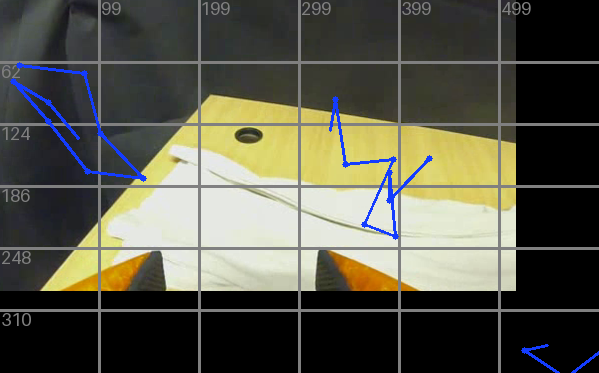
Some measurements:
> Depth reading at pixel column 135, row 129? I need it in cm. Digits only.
75.3
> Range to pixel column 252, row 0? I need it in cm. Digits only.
56.4
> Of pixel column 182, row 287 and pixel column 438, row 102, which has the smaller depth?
pixel column 182, row 287
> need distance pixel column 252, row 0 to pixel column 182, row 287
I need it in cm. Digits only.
57.1
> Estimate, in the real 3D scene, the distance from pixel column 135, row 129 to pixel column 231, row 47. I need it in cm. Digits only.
33.4
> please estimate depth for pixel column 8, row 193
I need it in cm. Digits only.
55.6
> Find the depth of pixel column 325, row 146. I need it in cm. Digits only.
61.8
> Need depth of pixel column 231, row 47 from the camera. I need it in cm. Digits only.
66.4
